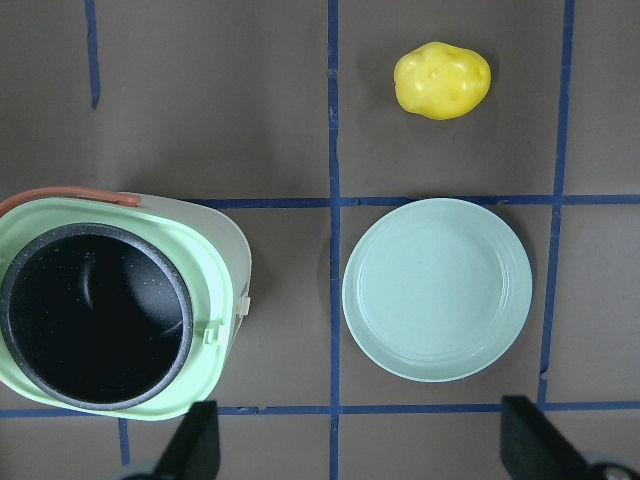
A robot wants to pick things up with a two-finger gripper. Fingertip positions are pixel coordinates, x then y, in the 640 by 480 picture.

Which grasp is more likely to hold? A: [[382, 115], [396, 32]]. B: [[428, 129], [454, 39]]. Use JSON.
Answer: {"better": "B", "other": "slips"}

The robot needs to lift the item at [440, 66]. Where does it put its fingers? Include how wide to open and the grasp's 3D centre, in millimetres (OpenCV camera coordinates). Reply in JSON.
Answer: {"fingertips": [[425, 128], [450, 38]], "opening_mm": 90, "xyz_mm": [111, -152, 459]}

